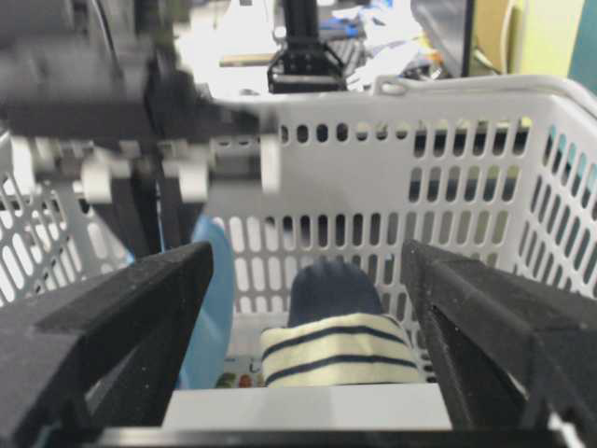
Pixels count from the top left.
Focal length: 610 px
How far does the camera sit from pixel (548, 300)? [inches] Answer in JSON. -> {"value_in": 4}
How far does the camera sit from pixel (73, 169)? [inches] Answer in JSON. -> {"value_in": 11}
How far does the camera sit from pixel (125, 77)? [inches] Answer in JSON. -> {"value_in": 10}
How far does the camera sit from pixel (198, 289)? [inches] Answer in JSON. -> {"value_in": 6}
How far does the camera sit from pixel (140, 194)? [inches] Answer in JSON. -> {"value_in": 12}
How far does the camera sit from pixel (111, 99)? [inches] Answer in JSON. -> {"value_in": 10}
